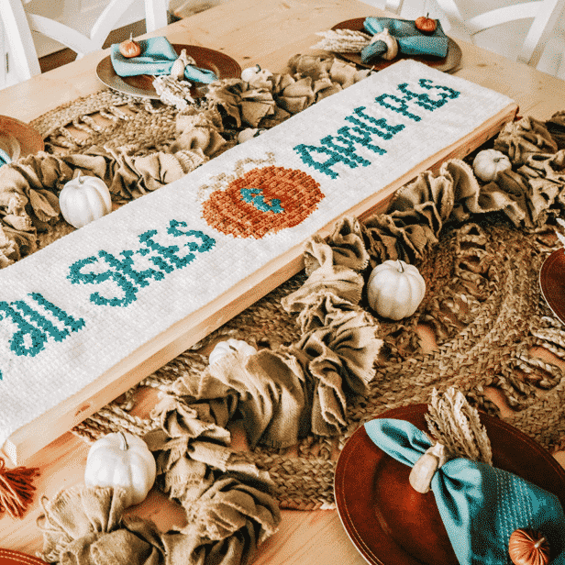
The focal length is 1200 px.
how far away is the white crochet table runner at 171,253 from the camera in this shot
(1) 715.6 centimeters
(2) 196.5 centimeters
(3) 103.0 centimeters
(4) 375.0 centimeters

(2) 196.5 centimeters

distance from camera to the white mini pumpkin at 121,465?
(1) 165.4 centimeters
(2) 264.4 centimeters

(1) 165.4 centimeters

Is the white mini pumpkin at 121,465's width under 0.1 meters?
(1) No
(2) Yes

(2) Yes

